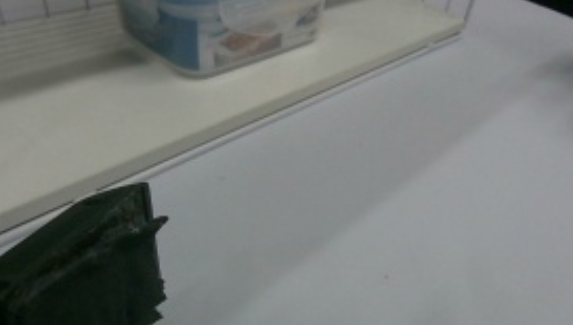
Using depth, how far is point 22,101 from point 359,254? Answer: 0.182 m
Is the camera more than 0.1 m away from point 561,233? Write 1 for yes and 0 for no. Answer: 1
depth from camera for point 131,256 Answer: 0.082 m
How far is point 259,296 from point 131,256? Answer: 0.102 m
Tell me the distance between the camera and point 74,223. Answer: 0.078 m
Let me know the depth of point 368,223. Answer: 0.211 m
Depth check: which is nearer the camera, point 259,296 or point 22,101? Answer: Point 259,296
